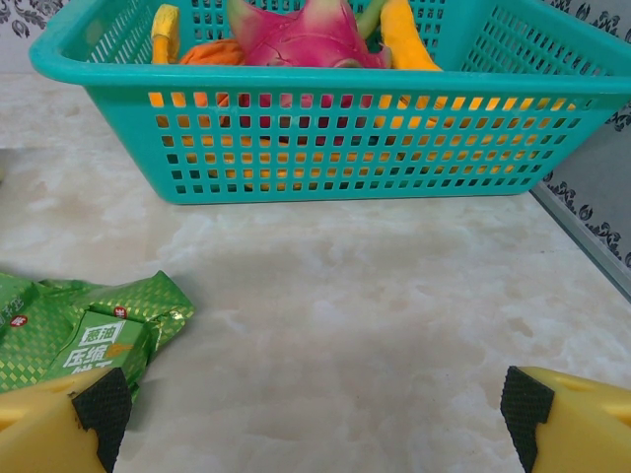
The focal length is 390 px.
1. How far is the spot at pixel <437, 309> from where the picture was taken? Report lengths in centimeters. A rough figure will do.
22 centimeters from the camera.
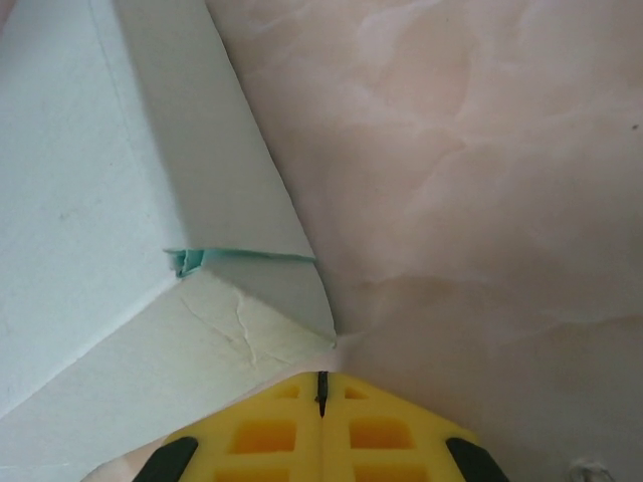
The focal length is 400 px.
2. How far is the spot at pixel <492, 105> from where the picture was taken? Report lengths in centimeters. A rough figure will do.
8 centimeters from the camera.
